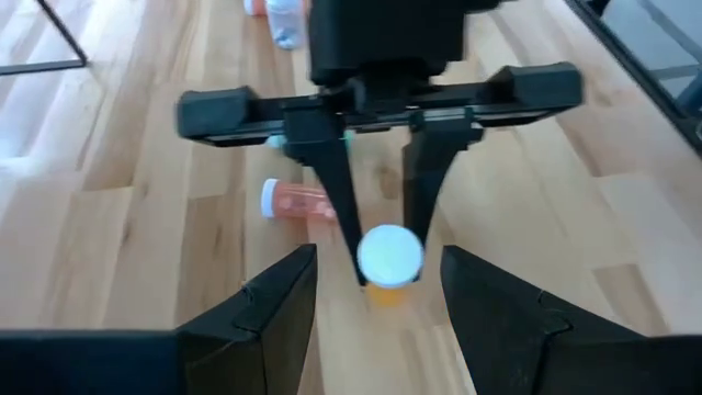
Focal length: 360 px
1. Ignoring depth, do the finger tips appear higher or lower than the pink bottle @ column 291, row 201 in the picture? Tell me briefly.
In the picture, the finger tips appear lower than the pink bottle @ column 291, row 201.
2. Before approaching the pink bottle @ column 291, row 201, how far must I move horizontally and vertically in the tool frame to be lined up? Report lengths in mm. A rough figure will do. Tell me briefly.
Shift 56 mm left and 34 mm down.
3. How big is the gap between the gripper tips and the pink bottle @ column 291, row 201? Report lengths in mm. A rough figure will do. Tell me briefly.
163 mm.
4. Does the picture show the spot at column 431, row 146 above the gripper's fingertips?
Yes.
